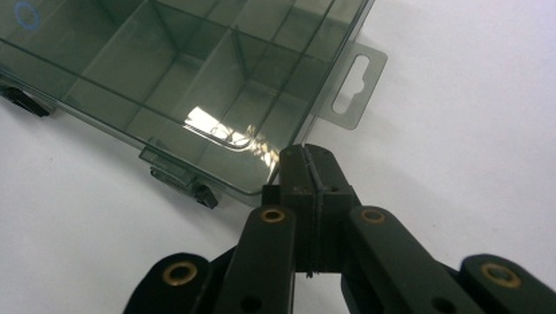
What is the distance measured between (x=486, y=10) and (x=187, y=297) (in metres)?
0.23

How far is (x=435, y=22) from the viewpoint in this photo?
0.18 metres

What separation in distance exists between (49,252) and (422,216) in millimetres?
183

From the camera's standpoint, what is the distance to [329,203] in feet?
0.25

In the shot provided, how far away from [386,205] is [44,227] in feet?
0.56

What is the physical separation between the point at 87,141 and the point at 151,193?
52 millimetres

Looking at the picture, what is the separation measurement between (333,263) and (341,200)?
0.02 m

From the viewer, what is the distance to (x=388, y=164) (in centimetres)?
14.9

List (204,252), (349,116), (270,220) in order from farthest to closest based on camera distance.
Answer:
(349,116) → (204,252) → (270,220)

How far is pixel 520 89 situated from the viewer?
0.527 ft

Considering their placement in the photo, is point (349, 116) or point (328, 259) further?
point (349, 116)

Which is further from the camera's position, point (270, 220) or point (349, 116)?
point (349, 116)

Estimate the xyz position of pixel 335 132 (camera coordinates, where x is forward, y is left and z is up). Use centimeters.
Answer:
(15.7, -3.1, 1.3)

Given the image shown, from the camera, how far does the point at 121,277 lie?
0.14 meters

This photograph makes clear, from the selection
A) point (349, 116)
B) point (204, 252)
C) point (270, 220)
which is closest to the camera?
point (270, 220)

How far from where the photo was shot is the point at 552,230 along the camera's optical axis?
13.4cm

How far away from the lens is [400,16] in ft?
0.60

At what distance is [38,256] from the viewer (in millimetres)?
142

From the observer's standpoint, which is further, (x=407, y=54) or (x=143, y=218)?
(x=407, y=54)

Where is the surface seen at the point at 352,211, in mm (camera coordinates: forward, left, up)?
(73, -19, -14)

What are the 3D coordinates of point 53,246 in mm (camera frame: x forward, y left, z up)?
(143, 112, -45)

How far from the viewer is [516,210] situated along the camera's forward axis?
0.454 ft
